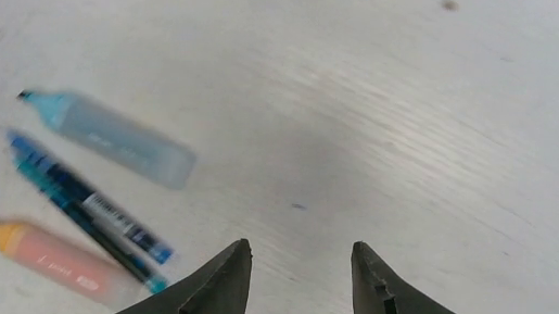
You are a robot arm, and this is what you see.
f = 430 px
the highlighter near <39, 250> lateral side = Left.
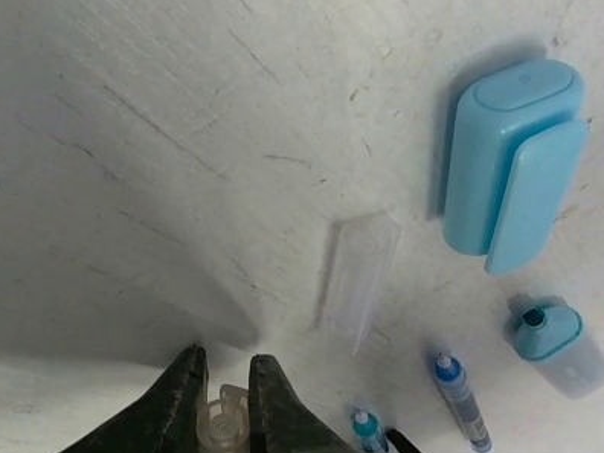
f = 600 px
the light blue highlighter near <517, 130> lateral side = Right.
